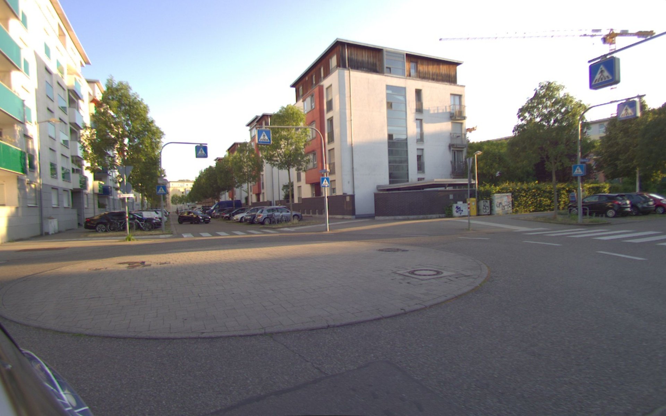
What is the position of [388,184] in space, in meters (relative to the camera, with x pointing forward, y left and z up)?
(31.29, -5.49, 1.97)

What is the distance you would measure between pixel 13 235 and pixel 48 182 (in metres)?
7.15

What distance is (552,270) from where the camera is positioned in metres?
6.93

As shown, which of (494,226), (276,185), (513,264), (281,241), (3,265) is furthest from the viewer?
(276,185)

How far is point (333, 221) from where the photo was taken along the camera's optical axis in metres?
26.9

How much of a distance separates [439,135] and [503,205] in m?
10.9

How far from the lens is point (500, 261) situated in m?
8.13

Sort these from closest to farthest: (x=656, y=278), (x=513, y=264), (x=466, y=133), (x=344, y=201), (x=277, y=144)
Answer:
(x=656, y=278) → (x=513, y=264) → (x=277, y=144) → (x=344, y=201) → (x=466, y=133)

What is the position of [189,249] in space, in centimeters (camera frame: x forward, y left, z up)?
(1264, 504, -153)

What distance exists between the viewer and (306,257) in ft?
31.6

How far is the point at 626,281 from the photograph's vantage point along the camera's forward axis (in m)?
5.94

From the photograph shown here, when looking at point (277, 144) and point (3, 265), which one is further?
point (277, 144)

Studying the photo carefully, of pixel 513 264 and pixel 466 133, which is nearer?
pixel 513 264

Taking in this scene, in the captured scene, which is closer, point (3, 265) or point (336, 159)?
point (3, 265)

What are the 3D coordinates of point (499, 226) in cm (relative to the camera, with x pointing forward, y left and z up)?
(1877, -933, -102)

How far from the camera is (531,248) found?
34.0ft

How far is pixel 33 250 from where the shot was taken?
47.8ft

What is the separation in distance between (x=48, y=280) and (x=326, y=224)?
1876cm

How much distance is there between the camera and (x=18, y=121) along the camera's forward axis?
18.5 metres

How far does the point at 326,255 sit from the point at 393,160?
23520 mm

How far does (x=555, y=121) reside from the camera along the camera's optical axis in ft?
63.4

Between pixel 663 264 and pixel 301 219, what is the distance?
25219 millimetres

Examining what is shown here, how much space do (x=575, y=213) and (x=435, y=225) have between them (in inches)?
358
